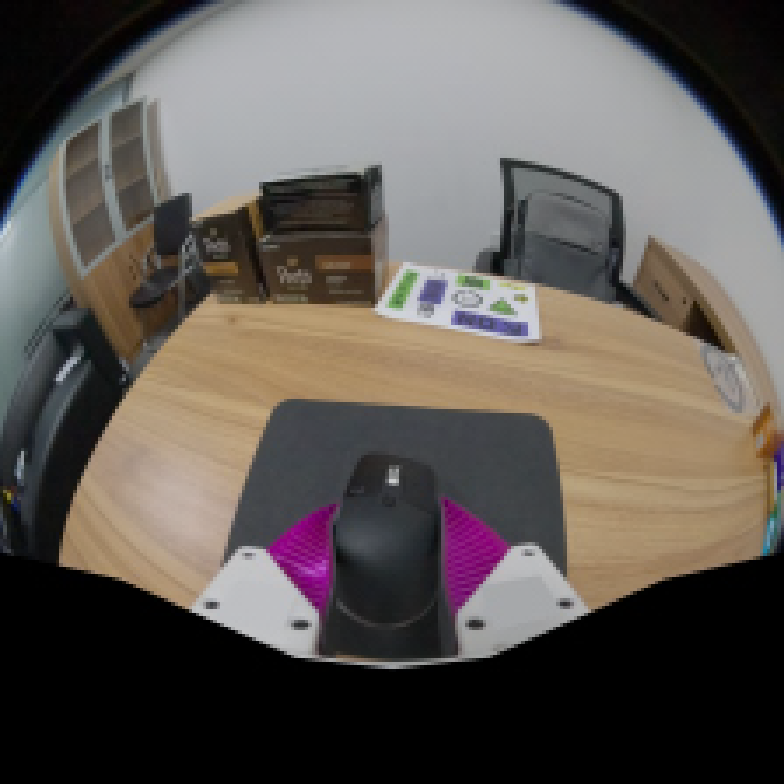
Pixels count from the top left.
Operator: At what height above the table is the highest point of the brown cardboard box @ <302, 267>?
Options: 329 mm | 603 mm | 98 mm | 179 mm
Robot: 98 mm
